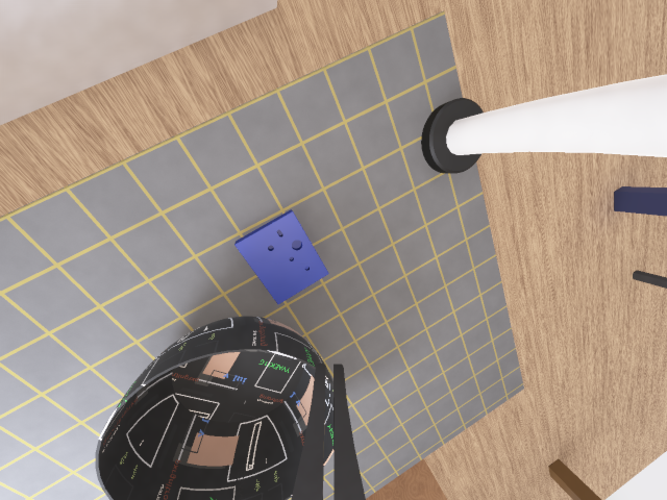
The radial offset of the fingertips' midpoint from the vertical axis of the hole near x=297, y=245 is 14mm.
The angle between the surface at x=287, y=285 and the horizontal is 0°.
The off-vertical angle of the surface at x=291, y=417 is 25°.
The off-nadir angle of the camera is 23°.
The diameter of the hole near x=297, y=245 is 13mm.
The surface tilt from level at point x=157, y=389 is 63°.
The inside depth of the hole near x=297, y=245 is 9mm.
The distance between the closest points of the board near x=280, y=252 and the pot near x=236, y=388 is 20mm.
